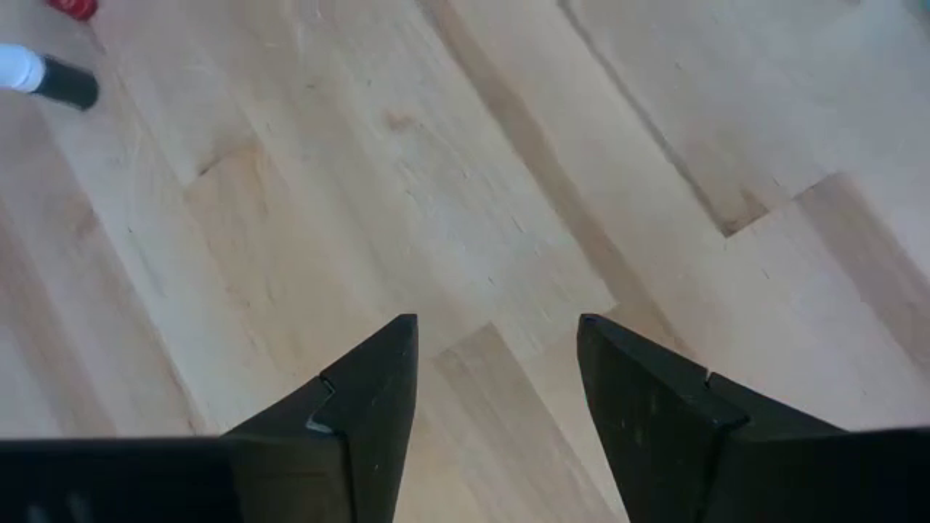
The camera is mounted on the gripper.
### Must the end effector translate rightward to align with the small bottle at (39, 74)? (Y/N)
N

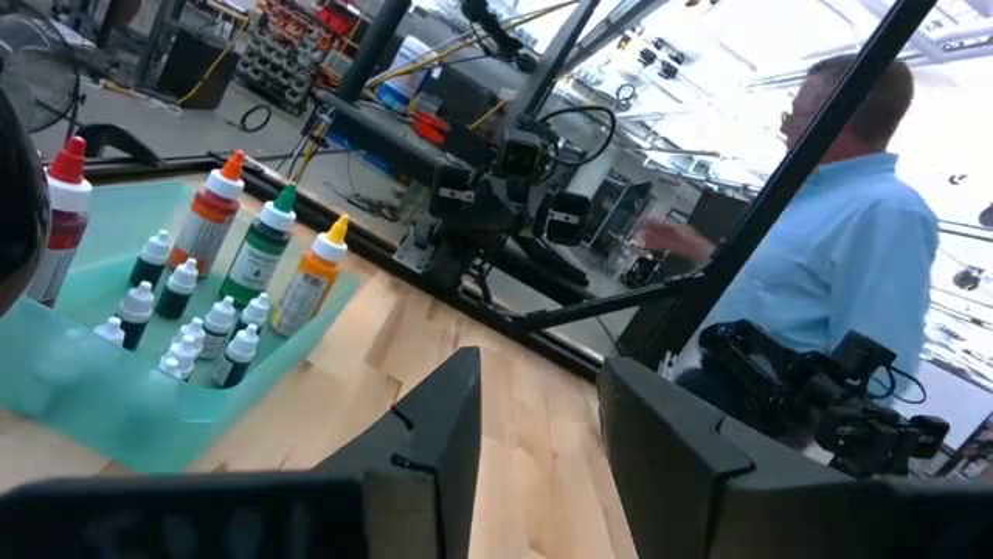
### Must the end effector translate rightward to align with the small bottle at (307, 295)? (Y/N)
N

